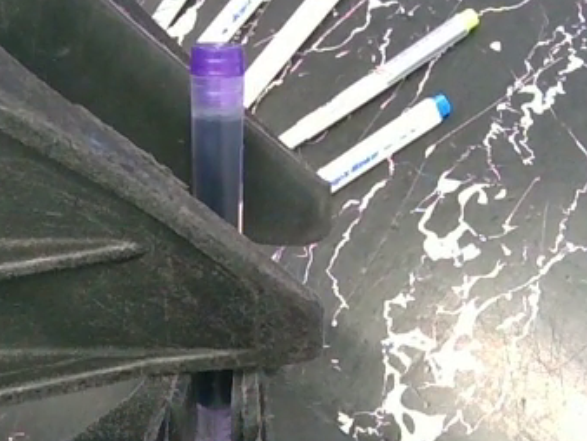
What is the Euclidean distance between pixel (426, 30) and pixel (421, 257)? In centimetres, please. 11.7 centimeters.
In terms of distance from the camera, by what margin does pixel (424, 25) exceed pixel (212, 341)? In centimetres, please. 24.3 centimeters.
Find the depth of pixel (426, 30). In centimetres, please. 35.3 centimeters.
